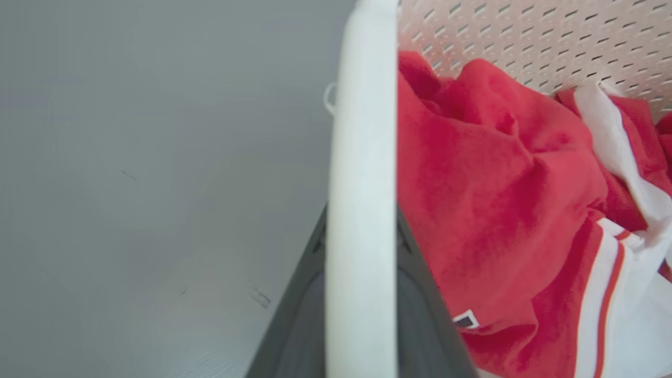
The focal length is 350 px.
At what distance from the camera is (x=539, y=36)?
0.17 metres

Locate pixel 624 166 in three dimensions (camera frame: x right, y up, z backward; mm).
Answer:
(152, 12, -172)

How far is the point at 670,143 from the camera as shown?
6.98 inches

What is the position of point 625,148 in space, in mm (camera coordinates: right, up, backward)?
(154, 22, -172)

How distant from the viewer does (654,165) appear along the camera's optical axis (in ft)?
0.57

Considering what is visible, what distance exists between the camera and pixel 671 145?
6.96 inches

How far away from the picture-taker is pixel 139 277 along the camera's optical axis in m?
0.25

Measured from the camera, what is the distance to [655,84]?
0.579 ft

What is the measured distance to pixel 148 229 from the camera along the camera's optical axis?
0.25m

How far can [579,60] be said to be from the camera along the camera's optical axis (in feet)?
0.57

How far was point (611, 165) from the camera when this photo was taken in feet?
0.57

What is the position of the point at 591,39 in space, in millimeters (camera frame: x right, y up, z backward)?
(127, 75, -162)
